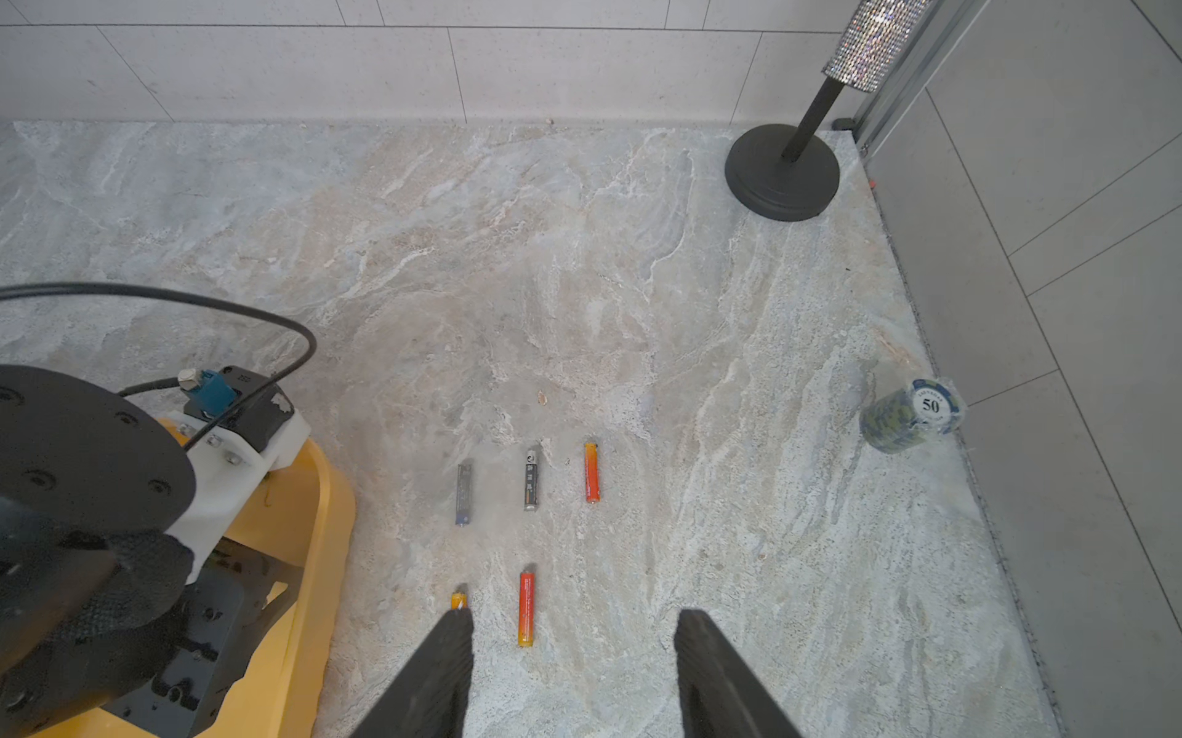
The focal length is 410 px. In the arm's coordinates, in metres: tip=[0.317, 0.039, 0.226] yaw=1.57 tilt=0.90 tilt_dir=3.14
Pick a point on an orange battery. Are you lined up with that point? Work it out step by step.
Orange battery: pixel (527, 575)
Spot straight below the gripper: (574, 606)
Error right in the picture: about -0.033 m
Error up in the picture: about 0.019 m
Picture right, in the arm's axes = (cos(yaw), sin(yaw)) = (cos(1.57), sin(1.57)) = (0.001, 1.000)
Picture up, in the arm's axes = (-sin(yaw), cos(yaw)) = (-1.000, 0.001)
Move = error right * picture right + error up * picture up = -0.033 * (0.001, 1.000) + 0.019 * (-1.000, 0.001) = (-0.019, -0.033) m
Goal = tip + move = (0.317, 0.039) + (-0.019, -0.033) = (0.298, 0.006) m
Distance to move = sqrt((-0.019)^2 + (-0.033)^2) = 0.038 m
Lined up (within 0.02 m)? 0.038 >= 0.02, so no
